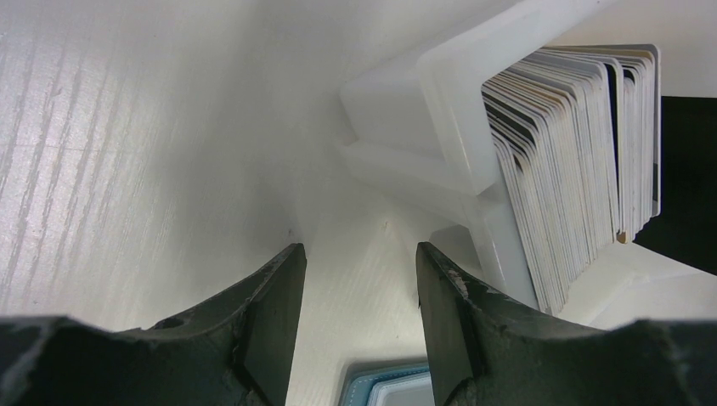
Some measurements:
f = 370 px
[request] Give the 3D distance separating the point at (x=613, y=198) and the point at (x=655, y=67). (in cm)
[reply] Roughly 3.7 centimeters
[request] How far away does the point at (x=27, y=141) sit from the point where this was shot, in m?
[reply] Roughly 0.106 meters
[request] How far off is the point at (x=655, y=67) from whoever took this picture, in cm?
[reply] Roughly 9.8 centimeters
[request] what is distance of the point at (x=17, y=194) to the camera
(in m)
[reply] Roughly 0.108 meters
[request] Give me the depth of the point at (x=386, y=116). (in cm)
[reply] Roughly 10.9 centimeters
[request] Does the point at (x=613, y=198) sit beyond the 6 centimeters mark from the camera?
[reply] Yes
